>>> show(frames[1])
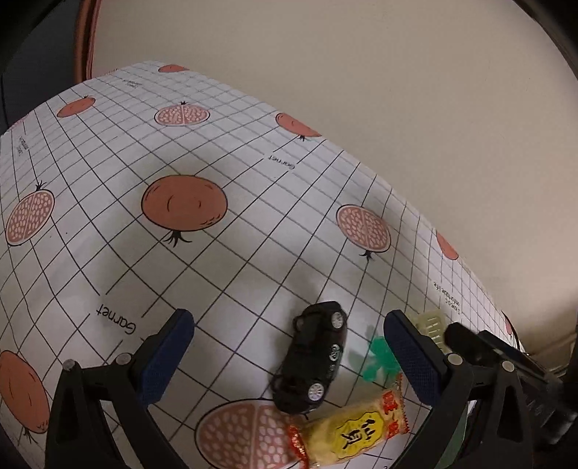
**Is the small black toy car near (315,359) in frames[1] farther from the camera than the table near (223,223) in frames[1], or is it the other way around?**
the table

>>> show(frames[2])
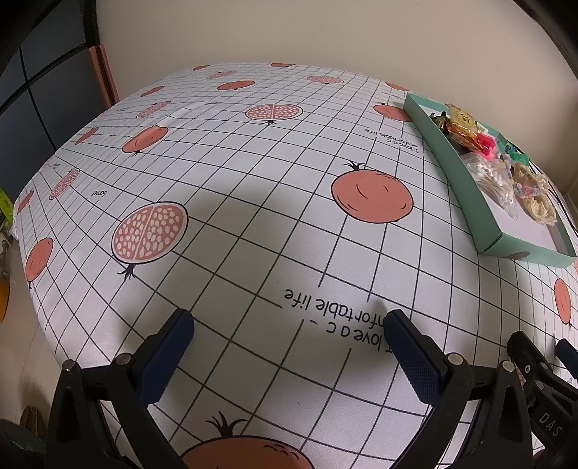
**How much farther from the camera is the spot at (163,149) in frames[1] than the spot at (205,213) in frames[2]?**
3.2 cm

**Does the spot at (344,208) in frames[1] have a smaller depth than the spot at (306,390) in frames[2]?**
no

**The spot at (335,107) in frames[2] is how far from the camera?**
27.6 cm

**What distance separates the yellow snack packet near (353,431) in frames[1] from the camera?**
8.9 cm

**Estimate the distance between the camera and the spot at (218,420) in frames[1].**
9.2 cm

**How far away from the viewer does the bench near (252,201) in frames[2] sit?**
16.3 cm

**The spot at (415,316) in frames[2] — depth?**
11.1 cm

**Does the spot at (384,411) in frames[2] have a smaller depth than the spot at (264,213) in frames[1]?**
yes

